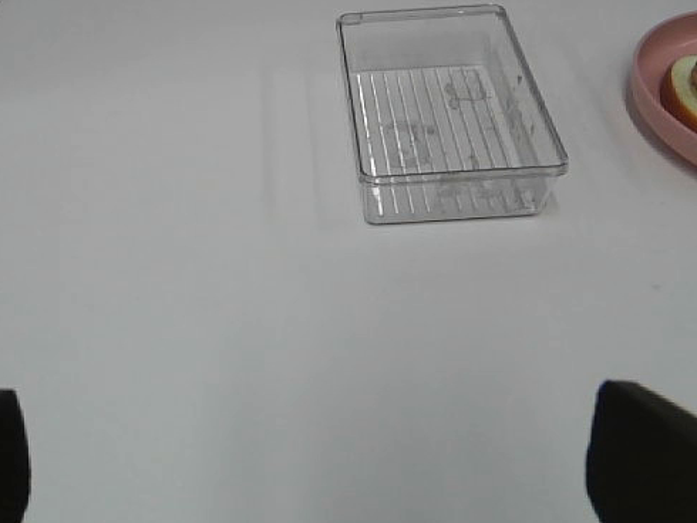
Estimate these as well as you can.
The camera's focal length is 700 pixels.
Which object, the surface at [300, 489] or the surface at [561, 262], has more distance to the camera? the surface at [561, 262]
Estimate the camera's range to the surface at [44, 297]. ~17.0 in
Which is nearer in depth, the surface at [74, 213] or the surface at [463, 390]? the surface at [463, 390]
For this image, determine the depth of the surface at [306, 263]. ~17.9 in
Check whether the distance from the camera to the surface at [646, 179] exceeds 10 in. yes
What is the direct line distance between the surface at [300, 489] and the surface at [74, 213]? ~9.9 in
